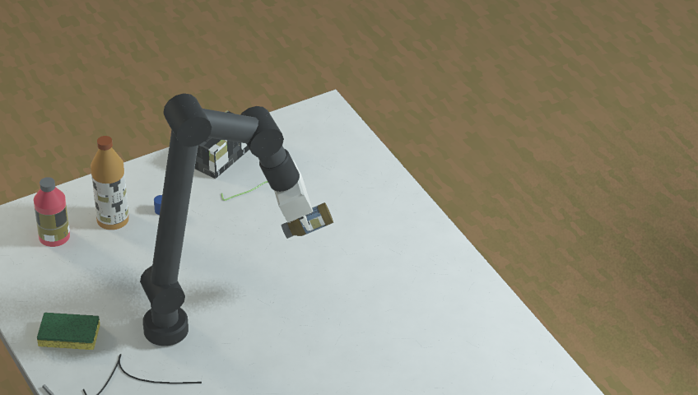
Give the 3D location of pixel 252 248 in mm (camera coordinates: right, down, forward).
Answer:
(-196, 103, 4133)

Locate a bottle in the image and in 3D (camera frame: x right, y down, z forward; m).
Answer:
(313, 220), at (-0.068, 0.043, 3.899)

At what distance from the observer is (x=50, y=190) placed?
159.88 inches

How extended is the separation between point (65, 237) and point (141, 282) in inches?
12.45

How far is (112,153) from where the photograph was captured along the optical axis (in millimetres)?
4072

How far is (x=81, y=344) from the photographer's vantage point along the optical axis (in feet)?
12.826

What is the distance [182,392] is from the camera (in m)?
3.837

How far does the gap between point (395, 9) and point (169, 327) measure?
2454 millimetres

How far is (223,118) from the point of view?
3.668 meters

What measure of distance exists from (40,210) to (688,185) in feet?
7.049

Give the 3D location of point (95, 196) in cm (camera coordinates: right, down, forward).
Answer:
(-51.2, -0.2, 413.0)

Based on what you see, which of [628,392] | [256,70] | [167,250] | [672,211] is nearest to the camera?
[167,250]

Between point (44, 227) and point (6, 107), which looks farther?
point (6, 107)

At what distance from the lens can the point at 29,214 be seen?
13.815 feet

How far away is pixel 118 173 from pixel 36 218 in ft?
0.626

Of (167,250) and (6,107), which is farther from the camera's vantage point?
(6,107)

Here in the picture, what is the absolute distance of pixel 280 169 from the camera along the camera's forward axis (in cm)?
378.7

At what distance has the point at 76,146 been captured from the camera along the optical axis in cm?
569.6
